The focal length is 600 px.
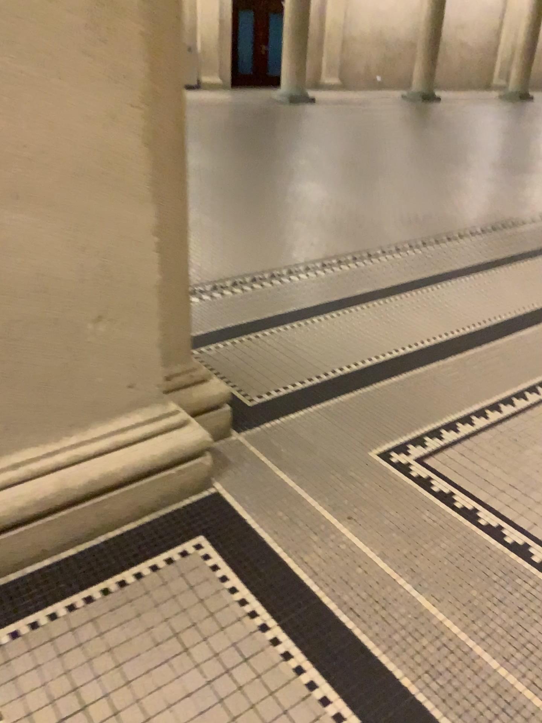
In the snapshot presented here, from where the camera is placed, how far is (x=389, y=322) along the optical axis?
9.18ft

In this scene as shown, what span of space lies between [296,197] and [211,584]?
3.76 m

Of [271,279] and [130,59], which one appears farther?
[271,279]

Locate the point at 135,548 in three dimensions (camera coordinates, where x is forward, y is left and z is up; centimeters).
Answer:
(148, 33, -48)

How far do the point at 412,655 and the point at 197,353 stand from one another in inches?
56.8

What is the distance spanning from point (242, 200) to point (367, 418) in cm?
291

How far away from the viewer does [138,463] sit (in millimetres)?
1528

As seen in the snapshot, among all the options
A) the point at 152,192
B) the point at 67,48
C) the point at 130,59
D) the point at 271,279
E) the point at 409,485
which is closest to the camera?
the point at 67,48

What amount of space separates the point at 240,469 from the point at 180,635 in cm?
58

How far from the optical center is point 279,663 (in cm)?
122

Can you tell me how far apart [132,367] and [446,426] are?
3.59ft

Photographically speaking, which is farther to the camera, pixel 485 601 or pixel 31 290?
pixel 485 601

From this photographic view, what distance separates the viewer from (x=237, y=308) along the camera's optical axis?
287 centimetres

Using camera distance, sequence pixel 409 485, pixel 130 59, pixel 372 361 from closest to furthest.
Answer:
1. pixel 130 59
2. pixel 409 485
3. pixel 372 361

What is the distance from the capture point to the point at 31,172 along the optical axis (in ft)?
3.85

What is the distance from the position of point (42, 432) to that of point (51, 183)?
0.57 meters

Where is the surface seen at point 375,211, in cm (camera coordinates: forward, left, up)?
(455, -80, 107)

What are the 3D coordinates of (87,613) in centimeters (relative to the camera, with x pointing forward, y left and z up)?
(131, 40, -56)

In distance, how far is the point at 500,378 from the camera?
2336mm

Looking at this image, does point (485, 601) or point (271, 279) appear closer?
point (485, 601)

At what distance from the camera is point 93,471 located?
1.46 m

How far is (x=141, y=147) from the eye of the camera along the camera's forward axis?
1.29m

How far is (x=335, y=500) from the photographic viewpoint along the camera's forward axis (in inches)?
65.9
